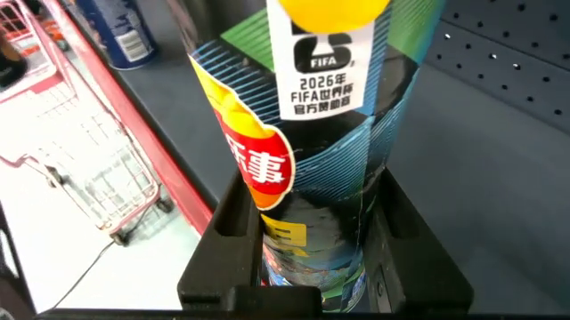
Prompt: what's the real distance the spot at (x=131, y=42) to the spot at (x=296, y=43)
Say it as you would aloud.
Response: Thirty-seven centimetres.

Prompt: Which is closer to the camera if you compare the spot at (x=297, y=227) and the spot at (x=528, y=15)?
Response: The spot at (x=297, y=227).

Prompt: So how far away from us is the spot at (x=417, y=230) in this picture? Say it as you would aloud.
Response: Eight centimetres.

Prompt: Estimate how far from the lens the spot at (x=216, y=53) is. Say it as you would aloud.
Response: Five centimetres.

Prompt: Depth of the spot at (x=131, y=42) from the viewer? Say it as you would aloud.
Response: Thirty-five centimetres.

Prompt: The spot at (x=296, y=43) vs the spot at (x=517, y=46): is the first one farther from the camera? Return a boolean.
Response: False

Prompt: Distance from the spot at (x=216, y=53) to the spot at (x=417, y=230)? Say it as you would aloud.
Response: Seven centimetres.

Prompt: Give me the direct distance from the spot at (x=528, y=15) to the spot at (x=297, y=227). Say it as you would aloud.
Response: Thirty centimetres.

